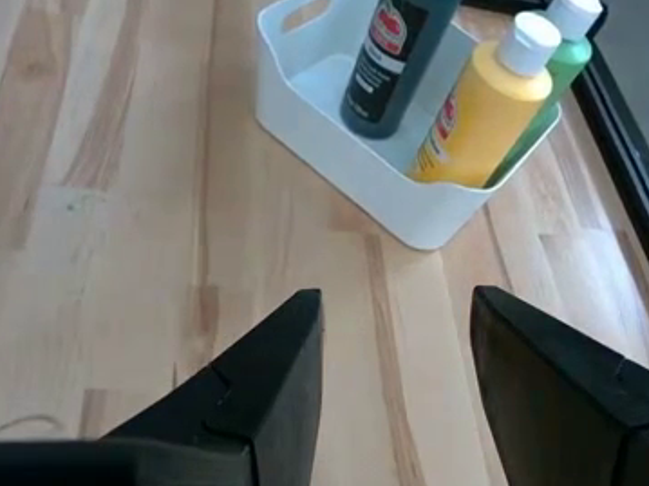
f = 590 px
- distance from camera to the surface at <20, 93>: 40.4 centimeters
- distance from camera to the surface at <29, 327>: 32.1 centimeters
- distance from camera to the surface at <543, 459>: 8.1 centimeters
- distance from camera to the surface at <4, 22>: 43.6 centimeters
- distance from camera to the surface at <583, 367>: 7.4 centimeters
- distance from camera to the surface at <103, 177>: 38.3 centimeters
